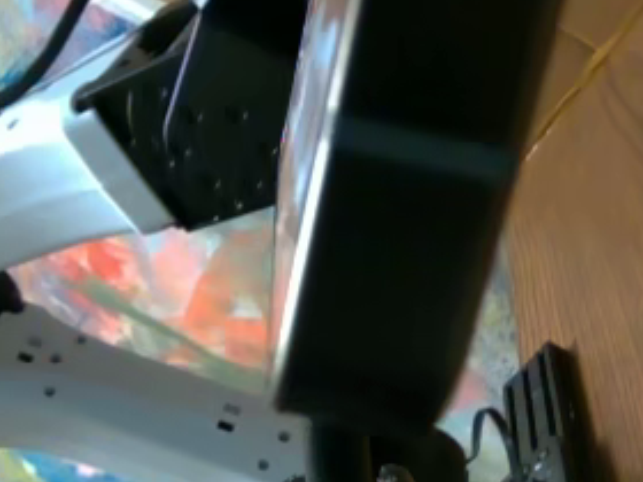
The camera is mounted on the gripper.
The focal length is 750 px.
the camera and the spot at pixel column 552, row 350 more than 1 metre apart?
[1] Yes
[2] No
[2] No
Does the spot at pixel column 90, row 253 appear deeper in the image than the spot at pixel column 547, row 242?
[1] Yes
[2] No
[1] Yes
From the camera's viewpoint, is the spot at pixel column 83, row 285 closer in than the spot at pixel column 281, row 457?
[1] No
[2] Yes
[1] No
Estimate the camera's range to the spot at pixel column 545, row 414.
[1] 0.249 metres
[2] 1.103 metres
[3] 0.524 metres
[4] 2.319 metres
[3] 0.524 metres
